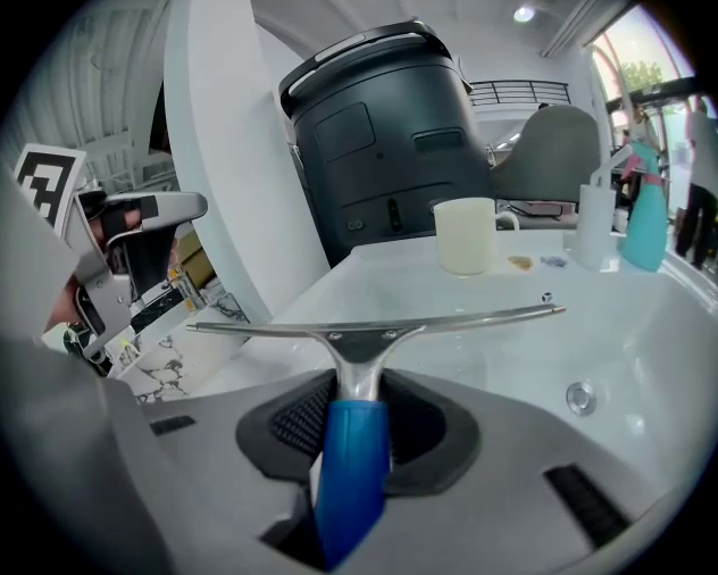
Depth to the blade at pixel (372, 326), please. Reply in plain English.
It's roughly 11.7 centimetres from the lens.
